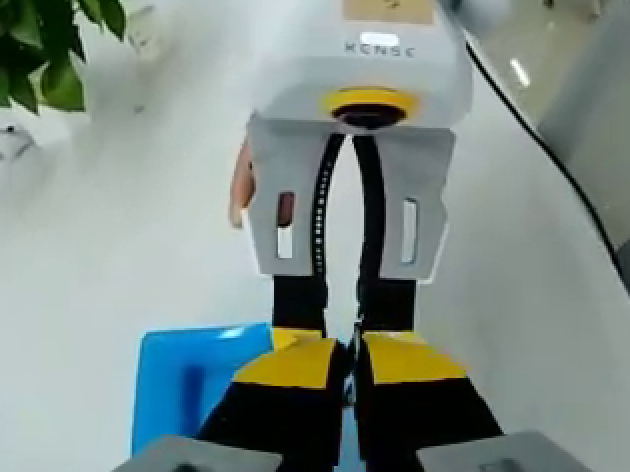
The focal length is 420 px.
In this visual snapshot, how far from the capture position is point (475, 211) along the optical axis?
1.128ft

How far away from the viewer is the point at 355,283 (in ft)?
1.088

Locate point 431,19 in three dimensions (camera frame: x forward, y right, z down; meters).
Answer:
(0.102, 0.032, -0.059)

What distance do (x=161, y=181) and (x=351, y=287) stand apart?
25.5cm

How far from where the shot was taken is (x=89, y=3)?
16.06 inches

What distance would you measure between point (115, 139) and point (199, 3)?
45.7 cm

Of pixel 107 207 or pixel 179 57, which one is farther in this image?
pixel 179 57

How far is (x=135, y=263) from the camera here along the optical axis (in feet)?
1.273

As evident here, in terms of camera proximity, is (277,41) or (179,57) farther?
(179,57)

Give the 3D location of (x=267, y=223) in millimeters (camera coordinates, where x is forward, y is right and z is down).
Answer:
(171, -19, -5)

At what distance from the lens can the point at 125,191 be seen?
45.5cm

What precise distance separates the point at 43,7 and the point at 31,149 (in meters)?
0.287

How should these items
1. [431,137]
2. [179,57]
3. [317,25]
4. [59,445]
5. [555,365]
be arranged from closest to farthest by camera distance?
[317,25], [431,137], [555,365], [59,445], [179,57]

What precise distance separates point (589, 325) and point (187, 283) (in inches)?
12.91

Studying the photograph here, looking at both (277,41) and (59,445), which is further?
(59,445)

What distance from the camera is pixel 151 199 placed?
1.437ft

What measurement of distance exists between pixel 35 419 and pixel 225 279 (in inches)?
9.29

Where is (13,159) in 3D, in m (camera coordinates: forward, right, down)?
(0.565, -0.507, -0.097)

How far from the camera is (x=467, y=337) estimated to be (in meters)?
0.284

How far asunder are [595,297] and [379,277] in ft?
0.698

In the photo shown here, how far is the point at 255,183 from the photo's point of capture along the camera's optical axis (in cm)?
17.7

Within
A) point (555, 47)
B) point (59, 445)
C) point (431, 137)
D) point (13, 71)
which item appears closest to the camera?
point (431, 137)

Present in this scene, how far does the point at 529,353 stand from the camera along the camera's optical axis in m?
0.264
